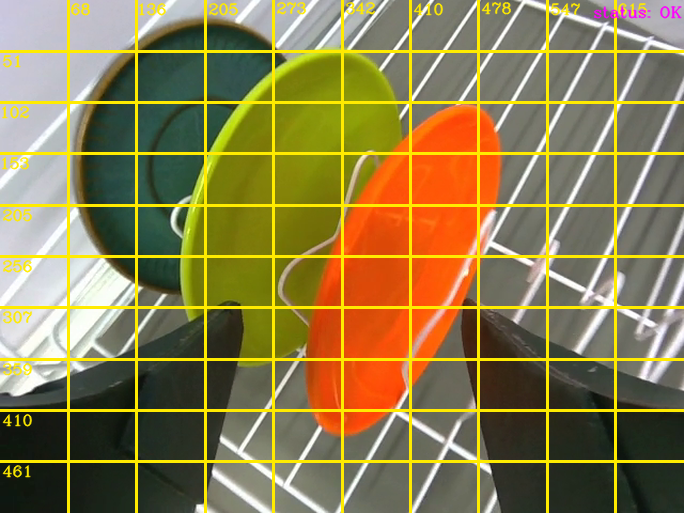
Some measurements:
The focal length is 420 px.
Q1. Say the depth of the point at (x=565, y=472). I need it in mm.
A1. 76 mm

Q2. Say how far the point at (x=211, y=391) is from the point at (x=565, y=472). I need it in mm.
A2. 90 mm

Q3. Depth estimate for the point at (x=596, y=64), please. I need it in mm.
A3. 291 mm

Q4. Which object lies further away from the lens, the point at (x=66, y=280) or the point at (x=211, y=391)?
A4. the point at (x=66, y=280)

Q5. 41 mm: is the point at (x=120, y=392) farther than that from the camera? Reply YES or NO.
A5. YES

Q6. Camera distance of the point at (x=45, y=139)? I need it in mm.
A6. 231 mm

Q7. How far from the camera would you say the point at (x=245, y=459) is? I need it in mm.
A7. 241 mm

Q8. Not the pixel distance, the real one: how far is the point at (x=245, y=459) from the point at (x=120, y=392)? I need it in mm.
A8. 192 mm

